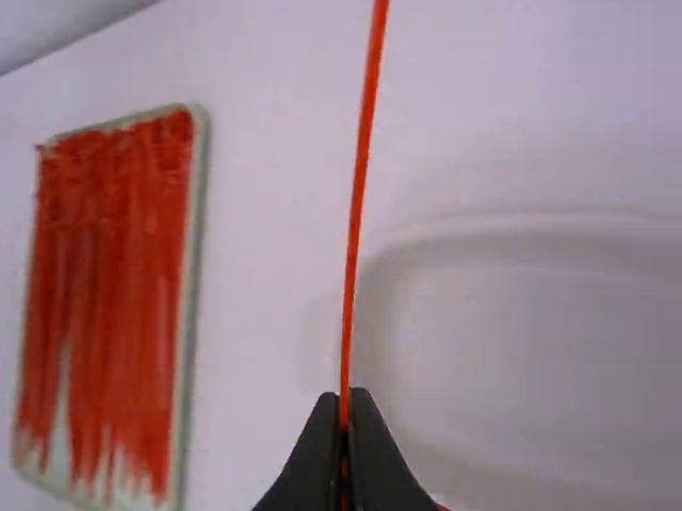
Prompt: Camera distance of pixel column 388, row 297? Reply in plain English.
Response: Pixel column 388, row 297 sits 26.7 cm from the camera.

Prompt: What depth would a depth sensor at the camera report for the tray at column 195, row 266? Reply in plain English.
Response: In this image, the depth of the tray at column 195, row 266 is roughly 35.0 cm.

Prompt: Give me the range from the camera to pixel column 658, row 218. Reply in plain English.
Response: Seen from the camera, pixel column 658, row 218 lies at a depth of 20.1 cm.

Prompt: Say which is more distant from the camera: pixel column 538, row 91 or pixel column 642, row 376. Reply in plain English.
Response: In this photo, of pixel column 538, row 91 and pixel column 642, row 376, the more distant one is pixel column 538, row 91.

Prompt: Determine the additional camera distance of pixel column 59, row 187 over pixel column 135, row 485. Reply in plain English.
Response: Pixel column 59, row 187 is farther from the camera than pixel column 135, row 485 by 9.3 cm.

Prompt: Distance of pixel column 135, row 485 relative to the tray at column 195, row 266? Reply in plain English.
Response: From the tray at column 195, row 266 to pixel column 135, row 485 it is 20.3 cm.

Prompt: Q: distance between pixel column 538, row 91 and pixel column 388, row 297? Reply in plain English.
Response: The distance separating pixel column 538, row 91 and pixel column 388, row 297 is roughly 14.8 cm.

